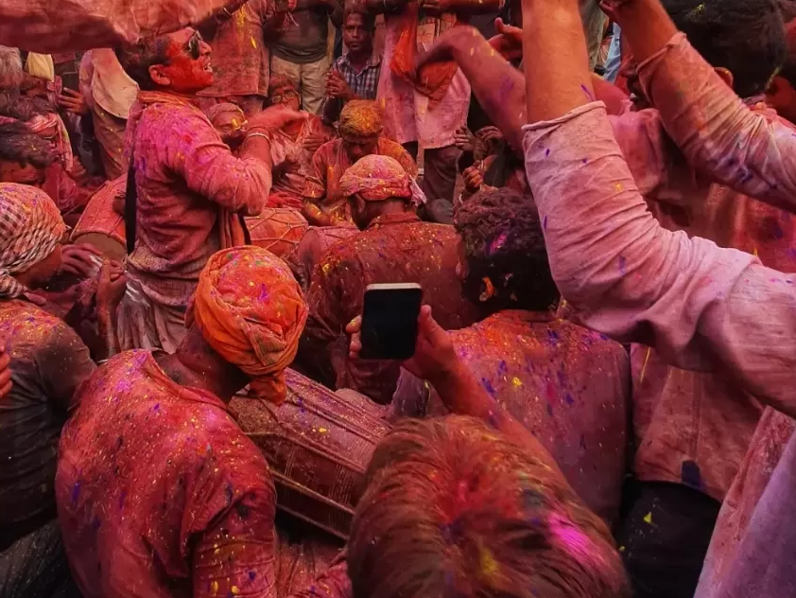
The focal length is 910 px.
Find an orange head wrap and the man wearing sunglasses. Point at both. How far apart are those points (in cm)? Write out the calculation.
Orange head wrap: pixel (251, 316), depth ≈ 129.6 cm
Man wearing sunglasses: pixel (417, 16), depth ≈ 350.0 cm
Offset in the image plane ≈ 106.3 cm
Depth offset = 350.0 − 129.6 = 220.4 cm
Distance = √(offset in the image plane² + depth offset²) = √(106.3² + 220.4²) = 244.7 cm
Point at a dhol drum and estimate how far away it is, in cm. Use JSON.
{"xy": [314, 448], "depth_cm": 158.4}
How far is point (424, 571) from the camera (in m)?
0.673
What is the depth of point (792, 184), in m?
0.988
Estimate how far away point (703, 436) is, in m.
1.262
